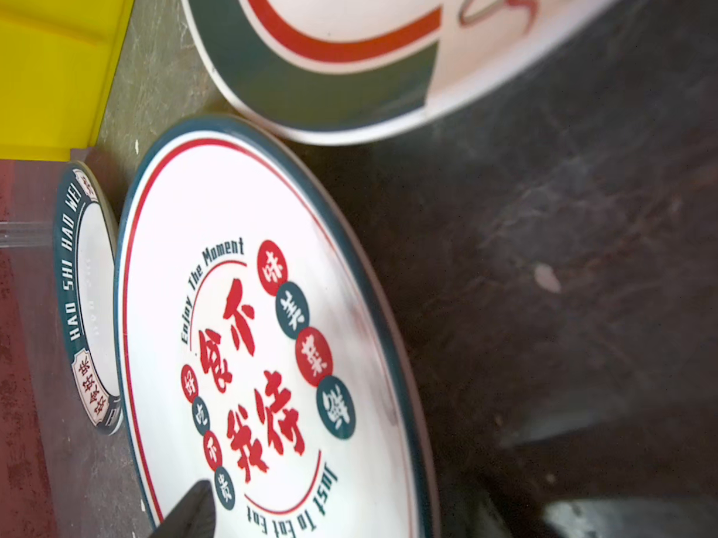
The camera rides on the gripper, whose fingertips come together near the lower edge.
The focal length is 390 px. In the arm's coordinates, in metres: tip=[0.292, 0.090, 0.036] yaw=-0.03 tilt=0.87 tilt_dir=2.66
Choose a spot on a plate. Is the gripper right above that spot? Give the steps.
Plate: at (271, 397)
Going straight down, the gripper lands at: (378, 483)
Offset right in the image ≈ -0.053 m
Offset up in the image ≈ 0.006 m
Image right, in the arm's axes = (cos(yaw), sin(yaw)) = (cos(-0.03), sin(-0.03)) = (1.000, -0.030)
Image up, in the arm's axes = (-sin(yaw), cos(yaw)) = (0.030, 1.000)
Move = offset right × image right + offset up × image up = -0.053 × (1.000, -0.030) + 0.006 × (0.030, 1.000) = (-0.053, 0.008) m
Goal = tip + move = (0.292, 0.090) + (-0.053, 0.008) = (0.239, 0.098) m
Length of the move = √((-0.053)² + 0.008²) = 0.054 m
Lined up (within 0.02 m)? 0.054 ≥ 0.02, so no
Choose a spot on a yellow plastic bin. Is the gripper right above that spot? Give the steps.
Yellow plastic bin: at (2, 19)
Going straight down, the gripper lands at: (378, 483)
Offset right in the image ≈ -0.189 m
Offset up in the image ≈ 0.153 m
Image right, in the arm's axes = (cos(yaw), sin(yaw)) = (cos(-0.03), sin(-0.03)) = (1.000, -0.030)
Image up, in the arm's axes = (-sin(yaw), cos(yaw)) = (0.030, 1.000)
Move = offset right × image right + offset up × image up = -0.189 × (1.000, -0.030) + 0.153 × (0.030, 1.000) = (-0.184, 0.159) m
Goal = tip + move = (0.292, 0.090) + (-0.184, 0.159) = (0.108, 0.249) m
Length of the move = √((-0.184)² + 0.159²) = 0.243 m
Lined up (within 0.02 m)? 0.243 ≥ 0.02, so no
